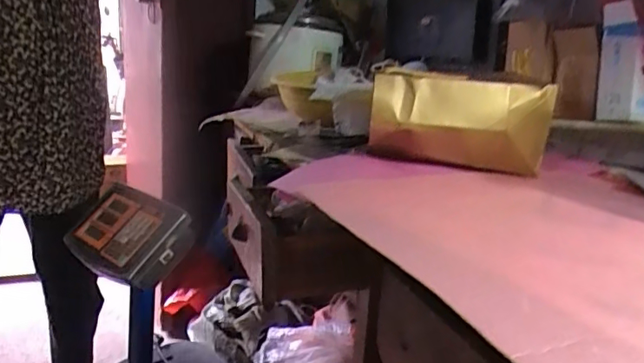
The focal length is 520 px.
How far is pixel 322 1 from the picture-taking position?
177.6 cm

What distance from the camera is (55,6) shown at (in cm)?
86.9

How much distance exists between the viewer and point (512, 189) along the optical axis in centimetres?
70.3

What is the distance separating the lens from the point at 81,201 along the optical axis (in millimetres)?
1015

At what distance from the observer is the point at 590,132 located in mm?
920

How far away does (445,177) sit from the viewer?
73.6cm

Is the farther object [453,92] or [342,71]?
[342,71]

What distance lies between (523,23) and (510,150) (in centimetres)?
42.3

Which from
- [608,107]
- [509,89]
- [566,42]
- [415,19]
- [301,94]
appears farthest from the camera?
[415,19]

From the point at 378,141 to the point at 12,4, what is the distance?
615 mm

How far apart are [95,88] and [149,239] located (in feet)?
1.213

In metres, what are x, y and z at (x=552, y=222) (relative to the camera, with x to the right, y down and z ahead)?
(0.259, 0.046, 0.585)

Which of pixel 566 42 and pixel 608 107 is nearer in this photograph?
pixel 608 107

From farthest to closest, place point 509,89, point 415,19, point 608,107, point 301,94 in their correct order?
1. point 415,19
2. point 301,94
3. point 608,107
4. point 509,89

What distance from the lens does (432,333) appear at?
0.548 metres

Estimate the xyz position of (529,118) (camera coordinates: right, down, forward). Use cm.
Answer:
(30.6, -9.3, 76.9)

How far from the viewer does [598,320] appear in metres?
0.374

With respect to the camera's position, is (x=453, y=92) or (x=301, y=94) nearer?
(x=453, y=92)

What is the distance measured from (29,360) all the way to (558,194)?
1475 millimetres

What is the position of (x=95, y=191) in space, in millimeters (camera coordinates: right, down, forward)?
(-474, 21, 1089)

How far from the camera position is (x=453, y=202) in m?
0.630

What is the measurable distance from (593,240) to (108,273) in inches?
27.12

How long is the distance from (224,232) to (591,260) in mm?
1637
